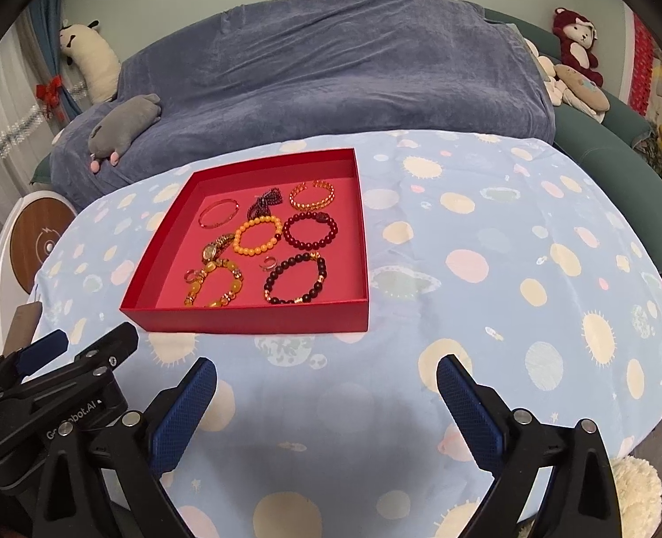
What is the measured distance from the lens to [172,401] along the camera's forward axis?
6.5cm

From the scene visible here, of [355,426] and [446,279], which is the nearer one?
[355,426]

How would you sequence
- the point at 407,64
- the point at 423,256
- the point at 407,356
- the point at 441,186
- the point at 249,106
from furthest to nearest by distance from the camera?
the point at 407,64, the point at 249,106, the point at 441,186, the point at 423,256, the point at 407,356

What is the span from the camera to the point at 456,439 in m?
0.16

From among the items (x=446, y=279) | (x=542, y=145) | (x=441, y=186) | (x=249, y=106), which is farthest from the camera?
(x=249, y=106)

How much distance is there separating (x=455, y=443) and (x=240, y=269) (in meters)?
0.27

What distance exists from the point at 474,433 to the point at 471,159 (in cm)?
45.3

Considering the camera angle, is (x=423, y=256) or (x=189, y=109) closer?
(x=423, y=256)

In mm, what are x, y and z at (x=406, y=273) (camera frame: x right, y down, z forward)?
(74, 4, 263)

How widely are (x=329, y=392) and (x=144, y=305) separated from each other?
22.0 centimetres

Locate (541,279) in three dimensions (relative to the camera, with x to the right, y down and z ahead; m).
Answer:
(0.231, 0.008, 0.237)

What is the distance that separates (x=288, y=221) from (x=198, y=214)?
15.6cm

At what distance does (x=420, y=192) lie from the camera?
343 mm

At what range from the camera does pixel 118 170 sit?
0.83m

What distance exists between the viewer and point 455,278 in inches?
9.92

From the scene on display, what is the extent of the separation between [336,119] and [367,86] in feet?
0.71

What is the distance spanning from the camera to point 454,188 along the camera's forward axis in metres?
0.35

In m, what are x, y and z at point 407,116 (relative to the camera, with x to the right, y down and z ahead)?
(0.260, -0.520, 0.806)

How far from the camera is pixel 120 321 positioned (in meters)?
0.26

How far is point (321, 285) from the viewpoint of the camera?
25.9 centimetres

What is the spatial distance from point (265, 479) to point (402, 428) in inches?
4.36

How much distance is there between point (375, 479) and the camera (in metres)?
0.15

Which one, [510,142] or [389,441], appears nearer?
[389,441]
